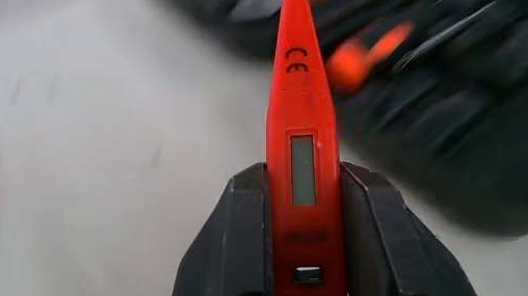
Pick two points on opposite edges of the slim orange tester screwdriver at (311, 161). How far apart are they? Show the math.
Real span: about 1.5 cm
Opposite edges: (266, 163), (339, 161)
Span in the image = sqrt((339 - 266)^2 + (163 - 161)^2) = 73 px
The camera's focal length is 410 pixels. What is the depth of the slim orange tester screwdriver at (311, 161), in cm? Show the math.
Distance = focal length * real span / span in the image = 410 * 1.5 / 73 = 8.4 cm
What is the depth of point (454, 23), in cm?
20.8
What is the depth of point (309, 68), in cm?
9.4
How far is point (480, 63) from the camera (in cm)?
19.5
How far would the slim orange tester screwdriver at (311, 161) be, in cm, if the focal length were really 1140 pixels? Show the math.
Distance = focal length * real span / span in the image = 1140 * 1.5 / 73 = 23.4 cm
